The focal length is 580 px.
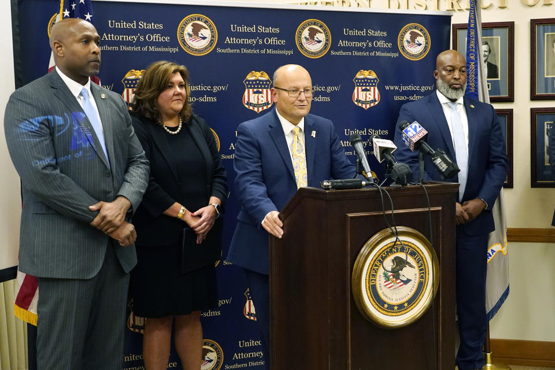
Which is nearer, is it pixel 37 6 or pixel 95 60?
pixel 95 60

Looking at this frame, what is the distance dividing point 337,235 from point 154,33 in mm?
2011

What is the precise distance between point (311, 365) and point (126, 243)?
3.42 feet

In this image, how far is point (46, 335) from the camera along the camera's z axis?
8.21ft

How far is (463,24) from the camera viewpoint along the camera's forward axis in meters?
4.14

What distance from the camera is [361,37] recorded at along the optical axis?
3.83 meters

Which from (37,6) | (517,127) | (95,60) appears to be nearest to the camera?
(95,60)

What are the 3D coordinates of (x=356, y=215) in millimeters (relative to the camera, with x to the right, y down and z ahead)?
(279, 107, 2037)

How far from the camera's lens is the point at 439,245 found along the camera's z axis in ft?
7.22

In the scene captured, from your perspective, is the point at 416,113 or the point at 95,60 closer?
the point at 95,60

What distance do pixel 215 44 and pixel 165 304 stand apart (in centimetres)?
159

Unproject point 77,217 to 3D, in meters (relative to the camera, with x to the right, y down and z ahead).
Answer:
(-0.85, 0.14, 2.46)

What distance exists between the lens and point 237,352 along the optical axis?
12.1 ft

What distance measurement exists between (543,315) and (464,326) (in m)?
0.95

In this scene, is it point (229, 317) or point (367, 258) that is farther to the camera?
point (229, 317)

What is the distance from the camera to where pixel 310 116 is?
2.91 metres

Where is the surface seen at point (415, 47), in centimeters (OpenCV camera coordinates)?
(94, -93, 392)

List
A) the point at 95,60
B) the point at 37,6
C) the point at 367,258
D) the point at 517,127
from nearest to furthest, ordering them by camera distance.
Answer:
the point at 367,258 < the point at 95,60 < the point at 37,6 < the point at 517,127

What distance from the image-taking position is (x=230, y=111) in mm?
3621

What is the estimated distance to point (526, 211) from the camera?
13.6ft

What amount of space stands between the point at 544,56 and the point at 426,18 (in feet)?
2.90

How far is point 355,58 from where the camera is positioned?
3.83 m

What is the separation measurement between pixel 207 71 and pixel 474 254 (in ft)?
6.48
